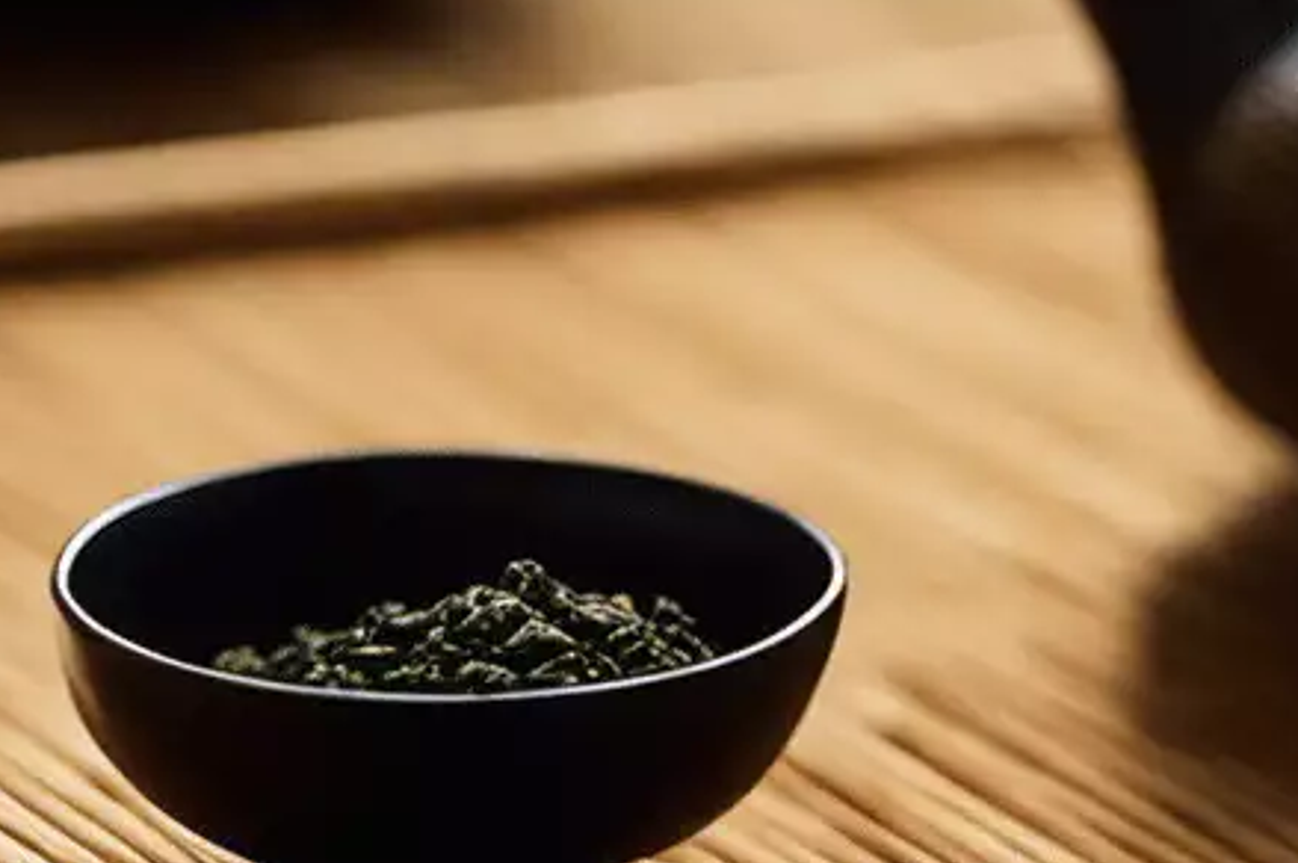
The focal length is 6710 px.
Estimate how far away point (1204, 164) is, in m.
0.69
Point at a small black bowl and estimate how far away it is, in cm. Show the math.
Location: (465, 749)
Edges: (69, 669), (817, 669)
Size in pixels = 817 - 69 = 748 px
Actual size ~ 6.8 cm
Distance from the camera = focal length * actual size / size in pixels = 6710 * 6.8 / 748 = 61.0 cm
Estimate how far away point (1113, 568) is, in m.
0.70
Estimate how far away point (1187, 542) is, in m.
0.71
